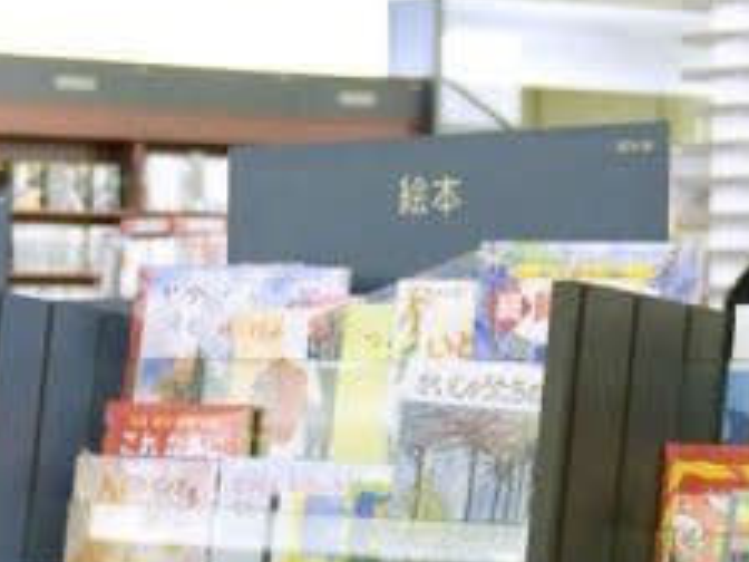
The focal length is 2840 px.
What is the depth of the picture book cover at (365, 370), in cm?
287.5
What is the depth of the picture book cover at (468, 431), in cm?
267.6
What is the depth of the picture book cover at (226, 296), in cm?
312.1
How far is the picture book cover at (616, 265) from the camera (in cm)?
290.8
